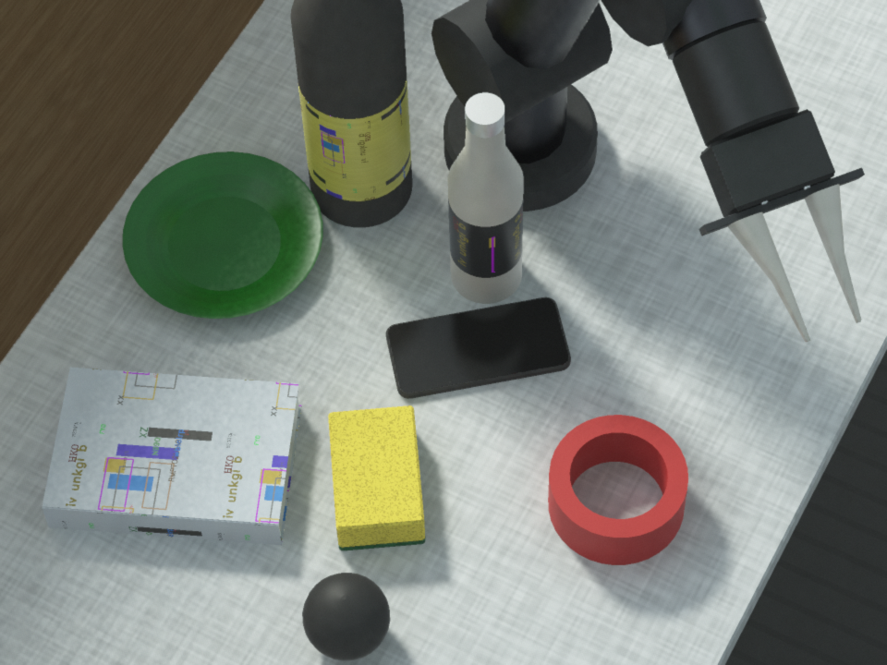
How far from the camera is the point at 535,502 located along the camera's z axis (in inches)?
75.50

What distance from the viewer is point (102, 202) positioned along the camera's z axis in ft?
8.550

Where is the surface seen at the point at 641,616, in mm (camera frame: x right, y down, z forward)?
(153, 219, 1865)

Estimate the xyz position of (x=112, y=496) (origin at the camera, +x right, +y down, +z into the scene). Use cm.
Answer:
(-25.9, 12.8, 188.9)

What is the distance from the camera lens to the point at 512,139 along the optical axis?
2017 mm

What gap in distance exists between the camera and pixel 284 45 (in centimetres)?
216.2

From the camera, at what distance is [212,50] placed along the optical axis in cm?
271.0

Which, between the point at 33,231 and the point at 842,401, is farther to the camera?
the point at 33,231

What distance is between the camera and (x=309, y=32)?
186.0 cm

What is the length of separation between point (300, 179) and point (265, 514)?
0.329 m

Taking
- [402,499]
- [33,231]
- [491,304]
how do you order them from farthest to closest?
[33,231], [491,304], [402,499]

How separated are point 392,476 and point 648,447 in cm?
20.2

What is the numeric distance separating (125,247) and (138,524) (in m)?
0.261

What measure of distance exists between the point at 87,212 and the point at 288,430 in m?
0.743

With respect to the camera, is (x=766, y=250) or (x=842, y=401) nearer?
(x=766, y=250)

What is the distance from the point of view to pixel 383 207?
204.1 cm

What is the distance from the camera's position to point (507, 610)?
1.869 meters
